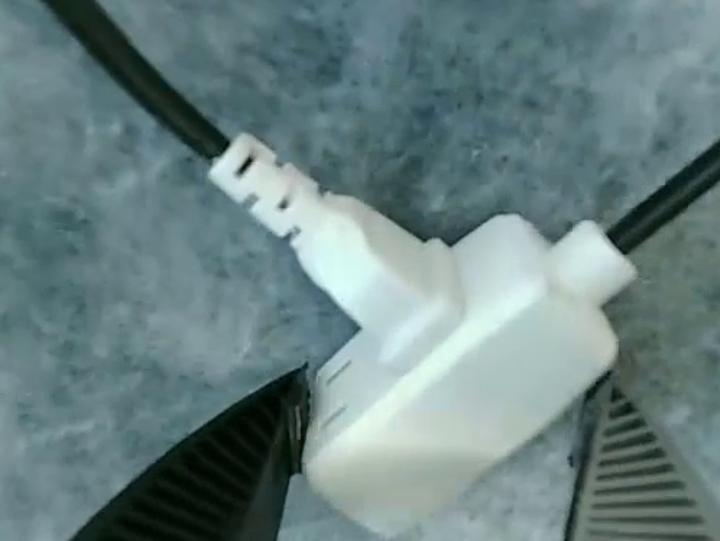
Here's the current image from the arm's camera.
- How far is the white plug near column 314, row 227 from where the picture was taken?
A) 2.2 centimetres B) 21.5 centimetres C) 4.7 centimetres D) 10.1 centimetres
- D
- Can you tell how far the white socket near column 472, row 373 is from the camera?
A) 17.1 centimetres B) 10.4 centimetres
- B
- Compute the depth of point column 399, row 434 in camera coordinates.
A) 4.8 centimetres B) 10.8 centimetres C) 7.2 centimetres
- B
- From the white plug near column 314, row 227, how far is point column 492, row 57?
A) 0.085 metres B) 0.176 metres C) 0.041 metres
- C
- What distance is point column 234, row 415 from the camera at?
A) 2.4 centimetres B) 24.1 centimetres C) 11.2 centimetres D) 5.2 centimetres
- C
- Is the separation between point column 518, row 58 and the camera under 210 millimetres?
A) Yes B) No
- A
